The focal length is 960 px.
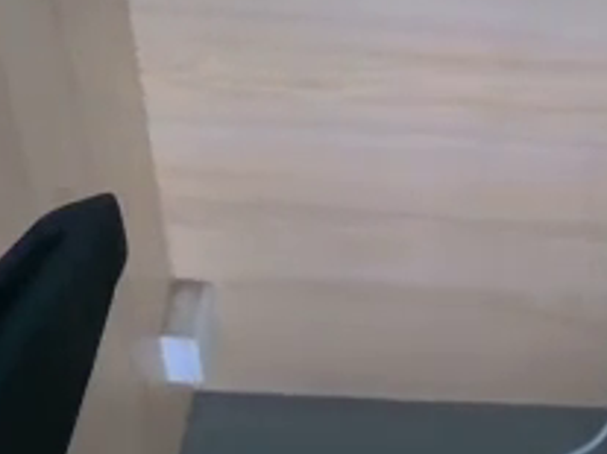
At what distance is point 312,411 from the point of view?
3.880 feet

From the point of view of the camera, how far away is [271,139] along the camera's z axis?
92.8 cm

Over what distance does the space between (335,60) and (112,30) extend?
0.18 metres

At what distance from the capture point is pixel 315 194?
0.97 metres

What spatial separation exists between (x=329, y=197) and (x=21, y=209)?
40.3 cm

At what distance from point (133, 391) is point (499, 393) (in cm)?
46.3

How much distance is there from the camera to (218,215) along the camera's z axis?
1.00 meters

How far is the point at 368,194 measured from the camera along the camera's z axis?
3.176 feet

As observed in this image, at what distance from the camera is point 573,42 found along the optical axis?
835 millimetres

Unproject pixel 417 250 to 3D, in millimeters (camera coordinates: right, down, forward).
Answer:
(119, 29, 1017)

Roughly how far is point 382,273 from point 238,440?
0.28 metres

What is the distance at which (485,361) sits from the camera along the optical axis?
3.717ft

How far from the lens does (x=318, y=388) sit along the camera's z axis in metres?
1.19

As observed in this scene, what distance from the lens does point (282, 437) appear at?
3.797ft

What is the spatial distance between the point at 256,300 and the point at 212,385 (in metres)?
0.16

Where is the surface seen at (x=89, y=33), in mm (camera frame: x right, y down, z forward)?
(-148, -134, 745)

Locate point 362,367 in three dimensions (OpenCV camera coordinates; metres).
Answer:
(0.070, 0.169, 1.154)
